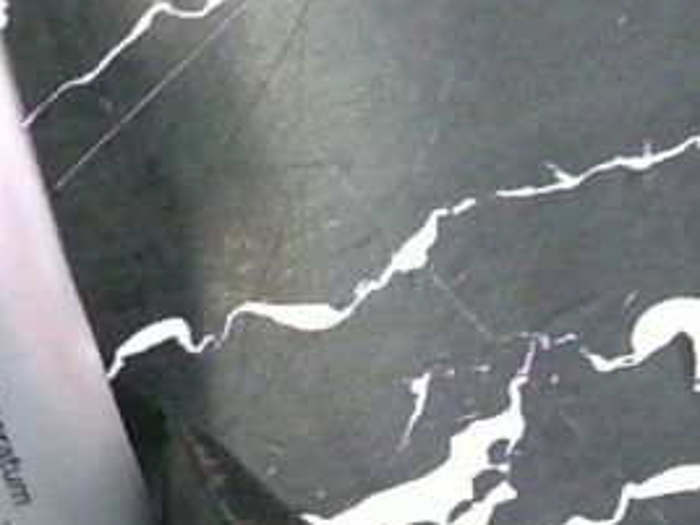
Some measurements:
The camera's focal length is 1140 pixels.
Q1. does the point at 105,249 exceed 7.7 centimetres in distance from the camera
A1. Yes

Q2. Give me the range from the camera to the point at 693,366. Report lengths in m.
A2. Somewhere near 0.17 metres.

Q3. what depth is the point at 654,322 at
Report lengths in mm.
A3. Around 171 millimetres.

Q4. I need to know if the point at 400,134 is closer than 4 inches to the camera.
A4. No

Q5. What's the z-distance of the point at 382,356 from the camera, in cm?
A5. Looks like 16 centimetres.

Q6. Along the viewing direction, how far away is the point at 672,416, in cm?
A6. Its depth is about 18 centimetres.

